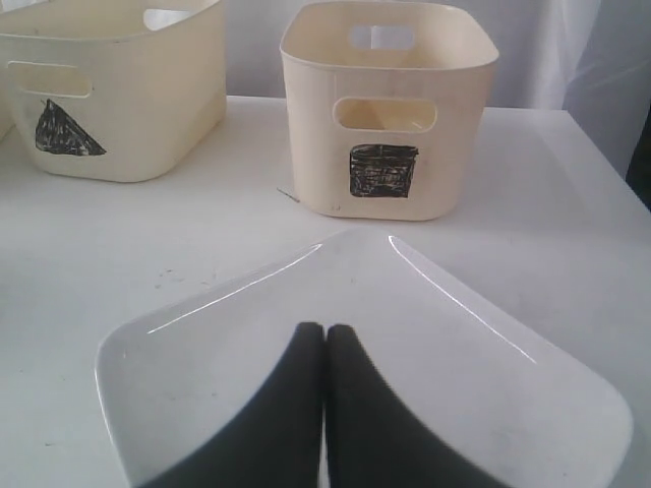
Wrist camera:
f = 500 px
* **the square bin at pixel x=316, y=153 z-depth:** 42 centimetres
* **farther of the plate at pixel x=204, y=347 and the surface at x=642, y=73:** the surface at x=642, y=73
* **the surface at x=26, y=336 z distance from camera:** 35 centimetres
* **the surface at x=440, y=327 range from camera:** 35 centimetres
* **the surface at x=309, y=300 camera range:** 37 centimetres
